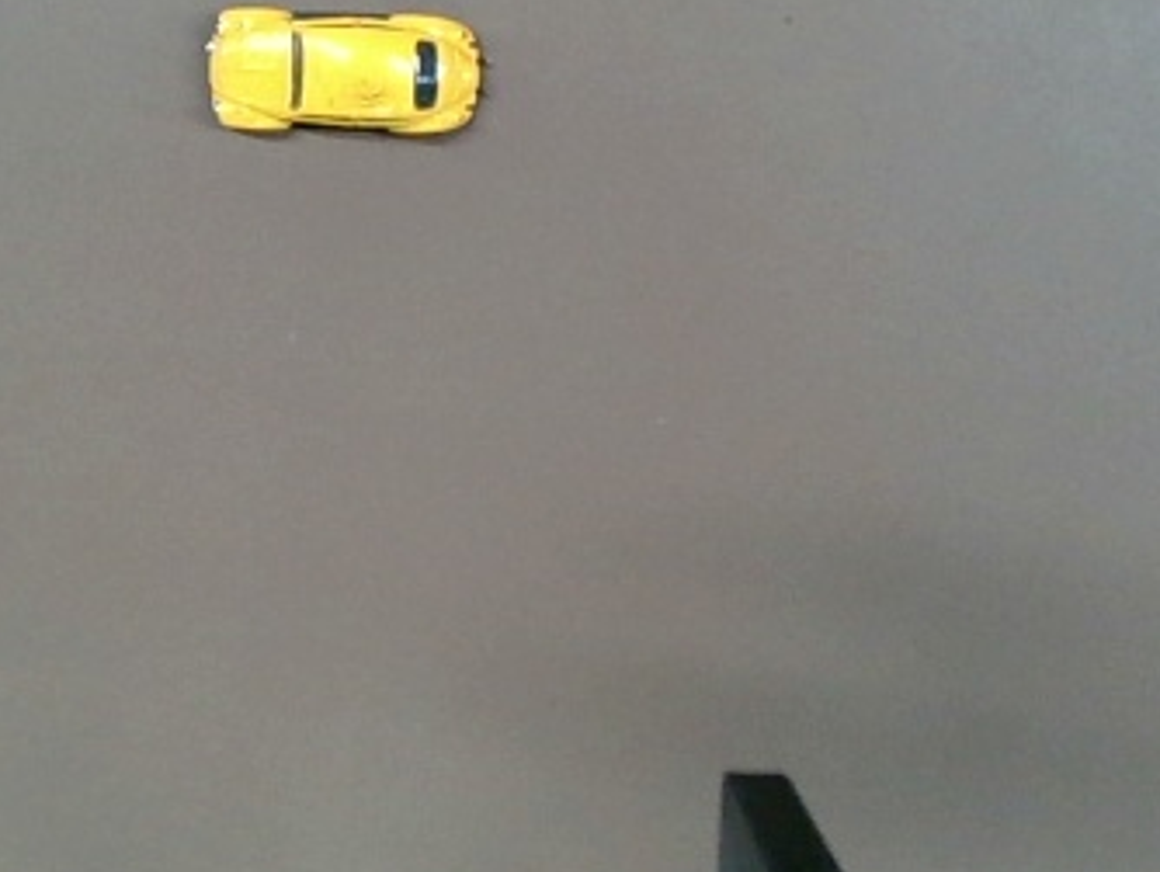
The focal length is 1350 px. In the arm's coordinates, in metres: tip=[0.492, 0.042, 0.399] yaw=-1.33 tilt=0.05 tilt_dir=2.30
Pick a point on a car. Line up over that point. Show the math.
Car: pixel (290, 71)
Spot straight below the gripper: (430, 320)
Error right in the image ≈ -0.052 m
Error up in the image ≈ 0.102 m
Image right, in the arm's axes = (cos(yaw), sin(yaw)) = (cos(-1.33), sin(-1.33)) = (0.238, -0.971)
Image up, in the arm's axes = (-sin(yaw), cos(yaw)) = (0.971, 0.238)
Move = error right × image right + error up × image up = -0.052 × (0.238, -0.971) + 0.102 × (0.971, 0.238) = (0.087, 0.075) m
New position = tip + move = (0.492, 0.042) + (0.087, 0.075) = (0.579, 0.117) m
Distance to move = √(0.087² + 0.075²) = 0.115 m
Lined up already (within 0.02 m)? 0.115 ≥ 0.02, so no
